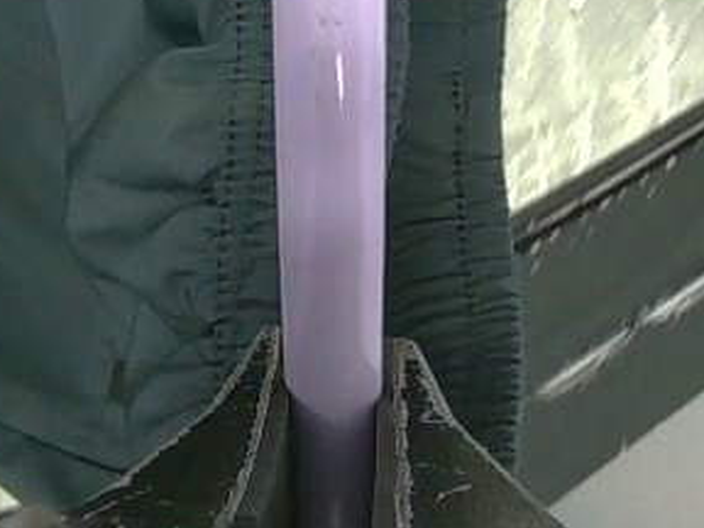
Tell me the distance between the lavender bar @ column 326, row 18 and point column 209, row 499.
Around 5.0 cm
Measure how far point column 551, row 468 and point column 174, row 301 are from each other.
Around 30.1 cm
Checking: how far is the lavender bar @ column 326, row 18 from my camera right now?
Around 10.0 cm
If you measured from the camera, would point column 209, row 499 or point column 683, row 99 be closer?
Point column 209, row 499
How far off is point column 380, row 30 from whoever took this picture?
Around 10.2 cm
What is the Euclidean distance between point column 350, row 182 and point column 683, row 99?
Around 39.9 cm
